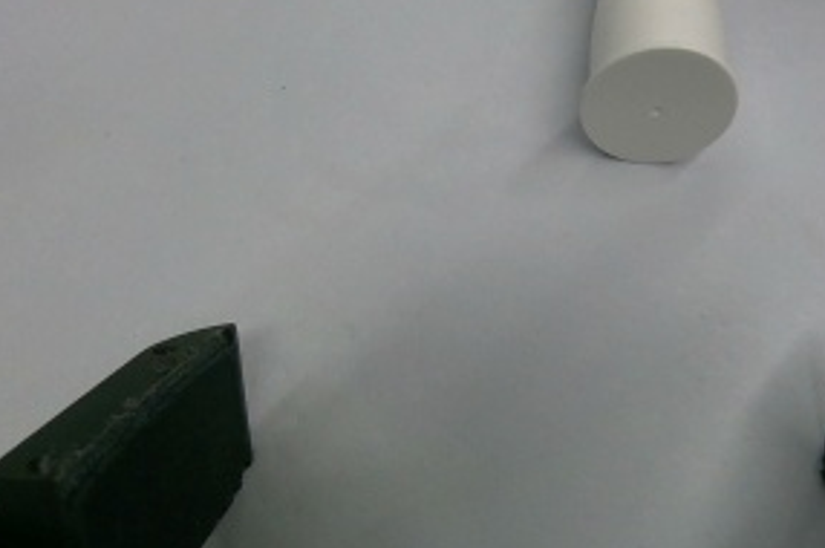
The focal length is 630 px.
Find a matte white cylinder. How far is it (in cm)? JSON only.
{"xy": [659, 105], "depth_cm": 11.0}
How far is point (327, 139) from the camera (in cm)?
12.8
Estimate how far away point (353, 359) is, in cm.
10.8
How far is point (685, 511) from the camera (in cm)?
9.6
